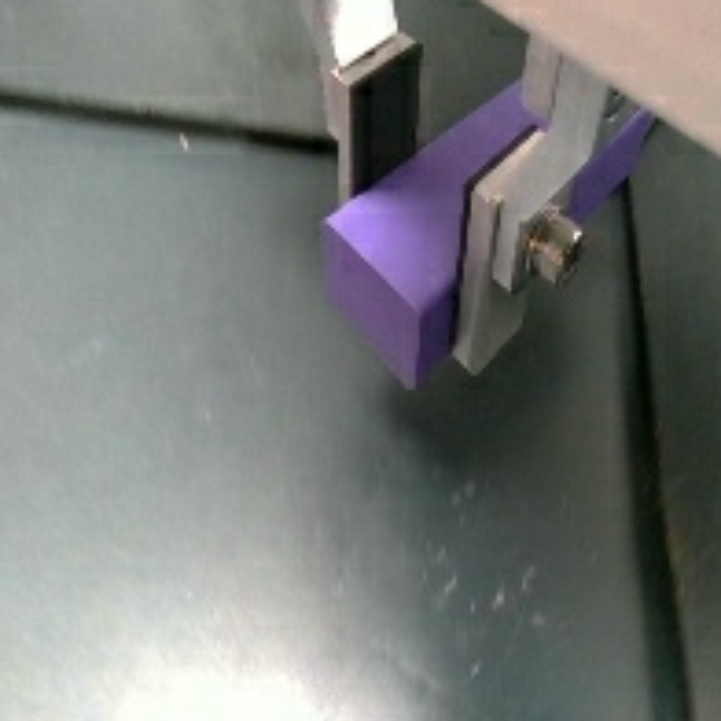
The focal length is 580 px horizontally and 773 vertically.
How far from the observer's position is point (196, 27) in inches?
9.33

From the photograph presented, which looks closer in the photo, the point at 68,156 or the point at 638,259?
the point at 638,259

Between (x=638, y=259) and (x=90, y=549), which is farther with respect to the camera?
(x=638, y=259)

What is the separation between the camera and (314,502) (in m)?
0.160

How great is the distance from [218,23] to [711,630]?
228mm

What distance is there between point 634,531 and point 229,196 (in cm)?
16.8

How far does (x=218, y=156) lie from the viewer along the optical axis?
0.792 ft

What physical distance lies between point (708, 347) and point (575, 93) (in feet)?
0.284

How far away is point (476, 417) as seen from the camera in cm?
17.1

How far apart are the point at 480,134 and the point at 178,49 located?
141mm

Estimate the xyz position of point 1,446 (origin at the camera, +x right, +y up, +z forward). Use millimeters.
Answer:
(-105, -19, 173)

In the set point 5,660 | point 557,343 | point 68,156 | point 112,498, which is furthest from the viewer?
point 68,156

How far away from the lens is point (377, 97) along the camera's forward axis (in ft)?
0.453

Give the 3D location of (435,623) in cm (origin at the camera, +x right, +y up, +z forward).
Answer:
(1.9, -4.9, 14.1)

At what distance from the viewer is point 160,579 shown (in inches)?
5.90

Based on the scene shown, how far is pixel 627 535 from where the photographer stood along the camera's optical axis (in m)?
0.150

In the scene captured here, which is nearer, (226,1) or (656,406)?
(656,406)

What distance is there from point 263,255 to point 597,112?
0.445ft

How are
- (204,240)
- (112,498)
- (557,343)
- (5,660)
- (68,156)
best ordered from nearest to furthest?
1. (5,660)
2. (112,498)
3. (557,343)
4. (204,240)
5. (68,156)

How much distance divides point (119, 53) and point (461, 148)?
0.534ft

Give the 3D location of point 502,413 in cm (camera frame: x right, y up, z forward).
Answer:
(4.3, -1.2, 17.2)

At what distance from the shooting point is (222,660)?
139 mm

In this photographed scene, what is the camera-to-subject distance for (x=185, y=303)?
200mm
